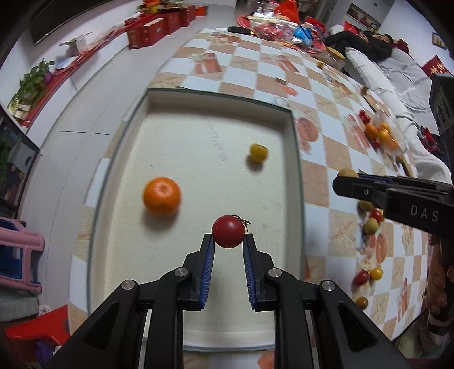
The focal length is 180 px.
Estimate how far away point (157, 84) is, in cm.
24.2
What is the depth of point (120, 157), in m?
0.170
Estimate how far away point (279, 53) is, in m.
0.355
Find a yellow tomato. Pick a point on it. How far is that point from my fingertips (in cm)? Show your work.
Where the fingertips would meet: pixel (228, 239), depth ≈ 13.1 cm
Yellow tomato: pixel (257, 152), depth ≈ 19.8 cm
Ahead = object depth - fingertip depth = 19.8 - 13.1 = 6.7 cm
Right of the fingertips ≈ 3.4 cm
Down from the fingertips ≈ -8.3 cm
Straight-line distance = √(ahead² + right² + down²) = √(6.7² + 3.4² + (-8.3)²) = 11.2 cm
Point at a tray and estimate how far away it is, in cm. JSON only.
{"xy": [296, 181], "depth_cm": 19.0}
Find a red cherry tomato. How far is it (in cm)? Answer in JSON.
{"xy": [228, 232], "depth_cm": 11.1}
